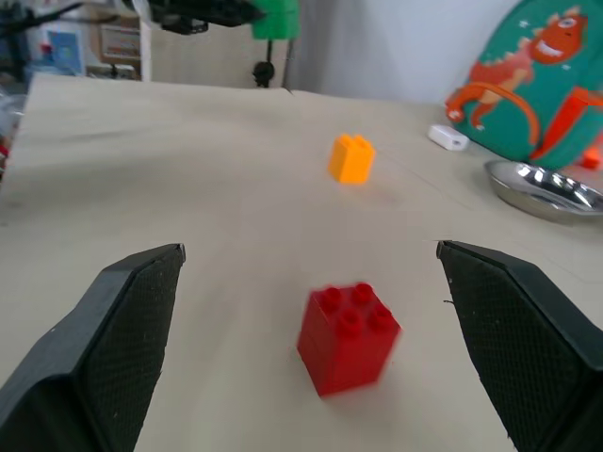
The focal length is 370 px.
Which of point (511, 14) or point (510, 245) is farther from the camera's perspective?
point (511, 14)

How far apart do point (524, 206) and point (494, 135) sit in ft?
0.861

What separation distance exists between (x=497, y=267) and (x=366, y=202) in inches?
11.17

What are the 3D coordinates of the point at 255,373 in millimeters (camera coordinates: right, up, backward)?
(-19, -70, -176)

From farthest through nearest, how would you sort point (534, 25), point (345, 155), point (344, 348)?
1. point (534, 25)
2. point (345, 155)
3. point (344, 348)

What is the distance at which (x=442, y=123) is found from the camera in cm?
72.7

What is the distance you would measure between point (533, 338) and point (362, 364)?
0.366 ft

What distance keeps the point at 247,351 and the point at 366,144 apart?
0.268 m

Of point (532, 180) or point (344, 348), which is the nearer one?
point (344, 348)

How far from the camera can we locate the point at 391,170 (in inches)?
17.59

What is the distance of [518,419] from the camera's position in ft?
0.226

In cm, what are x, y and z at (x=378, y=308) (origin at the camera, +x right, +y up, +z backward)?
(3.8, -3.8, -16.9)

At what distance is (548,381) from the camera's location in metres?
0.062

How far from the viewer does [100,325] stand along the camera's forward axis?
0.200 feet

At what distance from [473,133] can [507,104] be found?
2.67 inches

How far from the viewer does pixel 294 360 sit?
0.186m

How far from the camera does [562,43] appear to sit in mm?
556

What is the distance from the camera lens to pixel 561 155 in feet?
1.817

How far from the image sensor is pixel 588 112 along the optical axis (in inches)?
20.26

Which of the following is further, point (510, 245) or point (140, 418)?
point (510, 245)

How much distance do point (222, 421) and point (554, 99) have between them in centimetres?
63.2

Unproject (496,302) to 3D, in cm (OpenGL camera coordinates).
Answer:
(4.2, -1.6, -7.6)

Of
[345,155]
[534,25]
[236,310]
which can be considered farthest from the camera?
[534,25]
